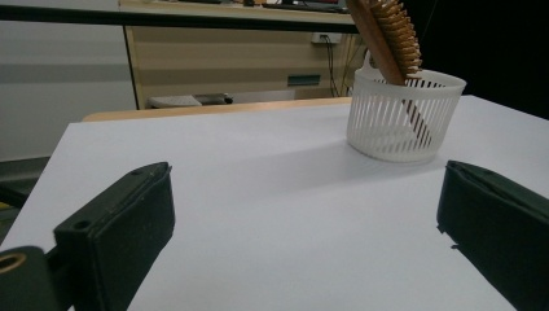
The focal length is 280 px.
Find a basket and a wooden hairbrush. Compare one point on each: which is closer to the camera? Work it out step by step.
Basket: pixel (399, 114), depth ≈ 31.1 cm
Wooden hairbrush: pixel (380, 16), depth ≈ 25.7 cm
Compare the depths: 25.7 < 31.1
Closer: wooden hairbrush
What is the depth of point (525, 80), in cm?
117.5
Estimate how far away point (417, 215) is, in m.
0.257
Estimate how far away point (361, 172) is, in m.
0.319
